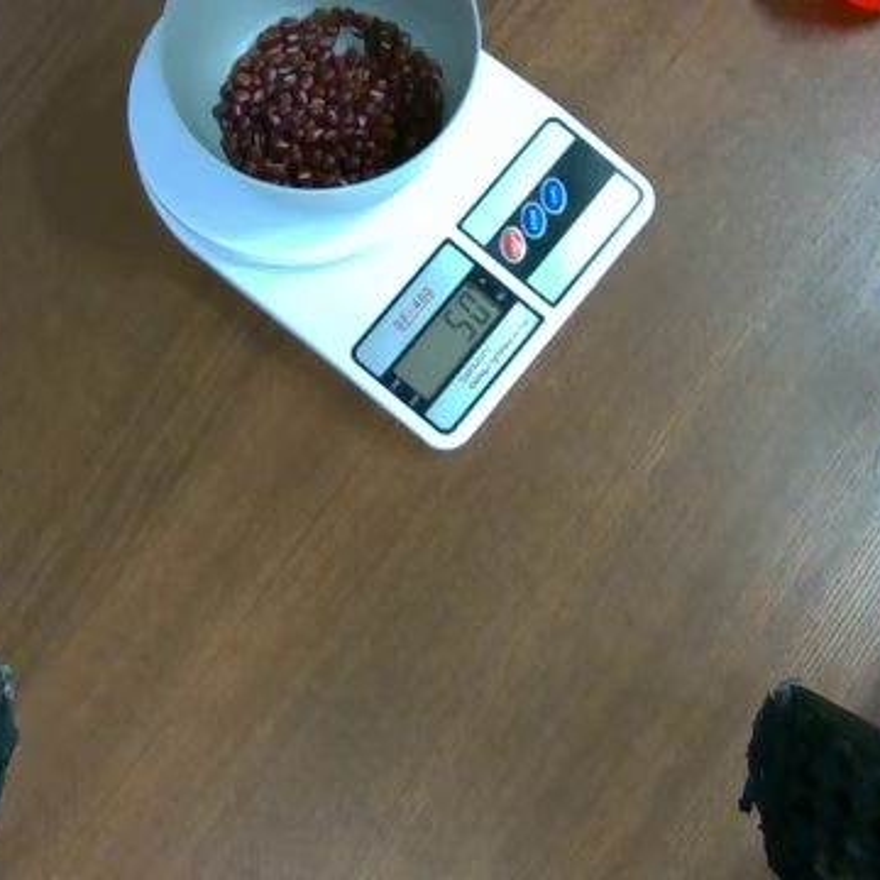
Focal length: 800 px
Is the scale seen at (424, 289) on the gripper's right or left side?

right

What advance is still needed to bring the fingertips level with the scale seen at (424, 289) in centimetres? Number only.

26.6

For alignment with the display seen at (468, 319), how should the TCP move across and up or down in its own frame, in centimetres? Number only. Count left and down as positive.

-3.2, 3.2

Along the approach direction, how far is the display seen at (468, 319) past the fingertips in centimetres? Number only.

26.1

